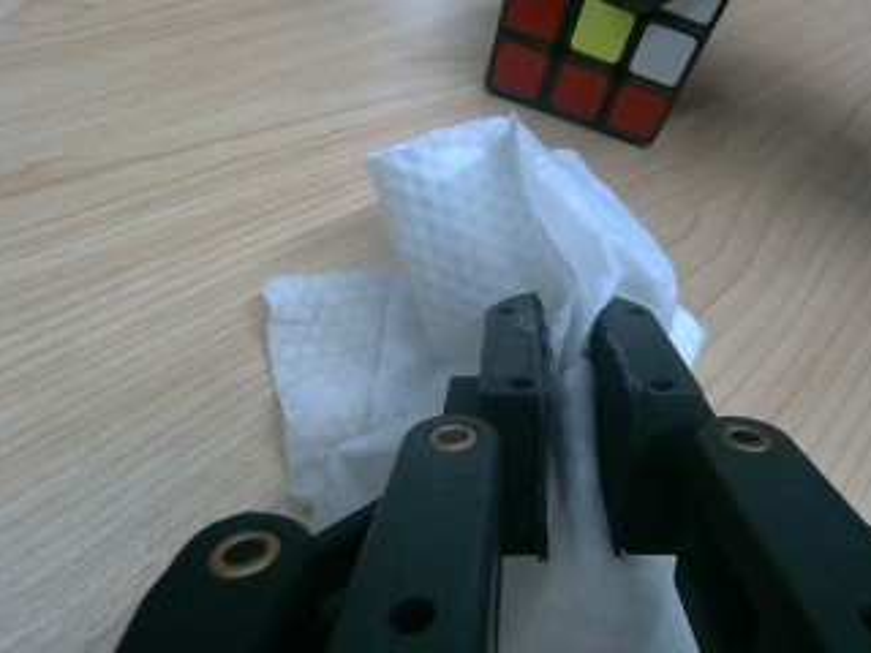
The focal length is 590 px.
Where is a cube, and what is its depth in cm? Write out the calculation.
Pixel: (594, 58)
Edge pixels: (488, 72), (689, 72)
Span in pixels = 689 − 488 = 201 px
Physical span ≈ 5.8 cm
Distance from the camera = focal length × physical span ÷ span in pixels = 590 × 5.8 ÷ 201 = 17.0 cm
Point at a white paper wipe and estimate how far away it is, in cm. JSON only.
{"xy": [510, 224], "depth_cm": 9.4}
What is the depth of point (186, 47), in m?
0.16
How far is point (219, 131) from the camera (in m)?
0.15
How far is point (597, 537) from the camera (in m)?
0.08
